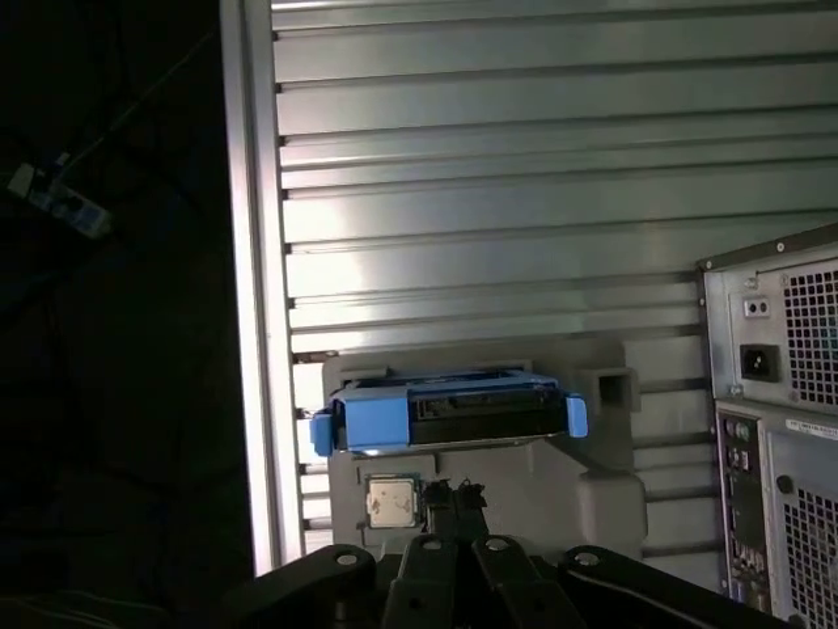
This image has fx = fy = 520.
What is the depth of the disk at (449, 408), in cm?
21.2
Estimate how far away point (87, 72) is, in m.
1.21
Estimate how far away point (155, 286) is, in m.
1.19
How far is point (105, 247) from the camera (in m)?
1.19
